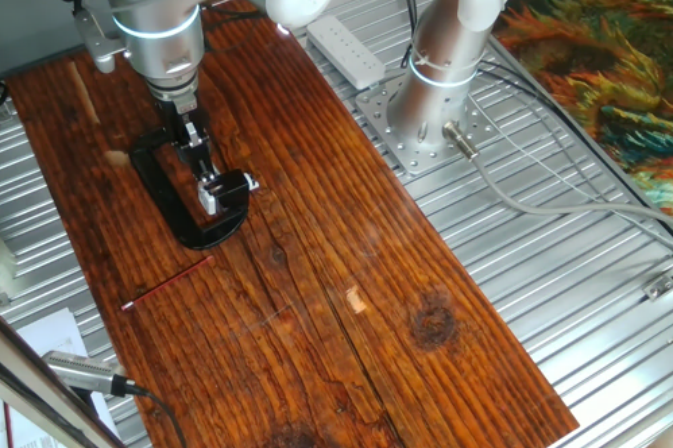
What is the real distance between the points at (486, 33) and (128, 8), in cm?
61.2
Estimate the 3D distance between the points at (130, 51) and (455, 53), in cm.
55.6
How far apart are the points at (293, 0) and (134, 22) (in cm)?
18.2
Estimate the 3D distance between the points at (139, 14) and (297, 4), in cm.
17.4
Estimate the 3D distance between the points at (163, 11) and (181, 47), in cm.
6.1
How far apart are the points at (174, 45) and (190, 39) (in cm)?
2.4
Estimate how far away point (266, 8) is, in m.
0.667
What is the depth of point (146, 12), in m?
0.679
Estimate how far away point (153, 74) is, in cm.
76.4
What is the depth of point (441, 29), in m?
1.013
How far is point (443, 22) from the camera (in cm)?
100.3
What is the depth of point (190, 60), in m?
0.766
